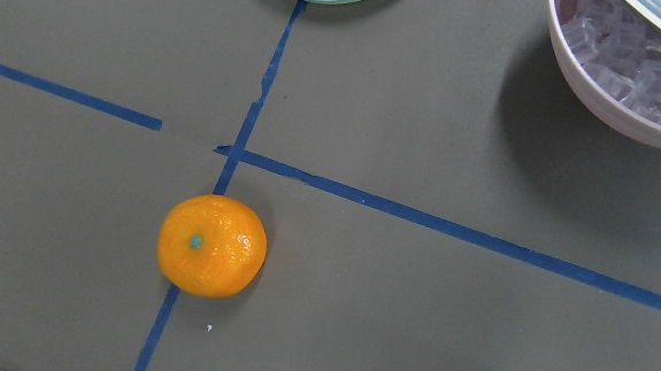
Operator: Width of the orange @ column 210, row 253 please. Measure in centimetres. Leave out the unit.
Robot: 7.3
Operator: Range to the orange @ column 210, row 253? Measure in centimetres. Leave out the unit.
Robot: 35.8
